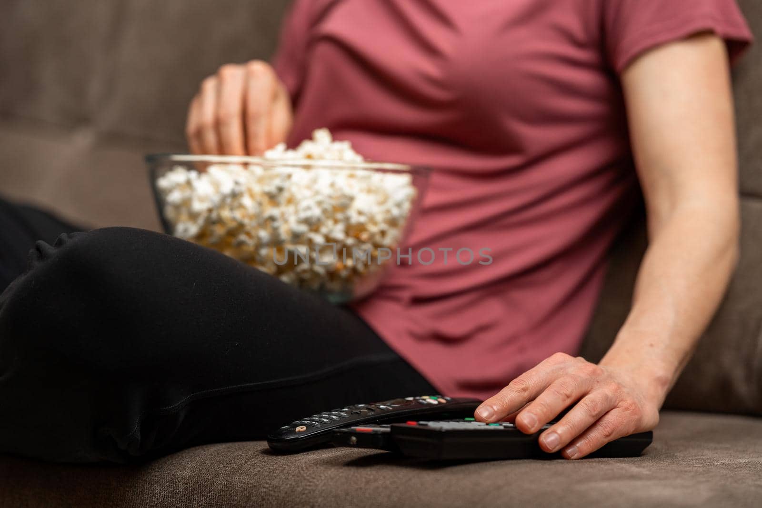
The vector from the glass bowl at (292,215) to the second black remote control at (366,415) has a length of 8.1 inches.
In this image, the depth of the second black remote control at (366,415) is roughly 31.0 inches.
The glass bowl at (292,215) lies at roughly 36.2 inches from the camera.
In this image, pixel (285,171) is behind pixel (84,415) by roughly 6.1 inches.
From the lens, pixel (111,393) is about 29.8 inches away.
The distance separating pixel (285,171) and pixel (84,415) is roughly 10.5 inches.
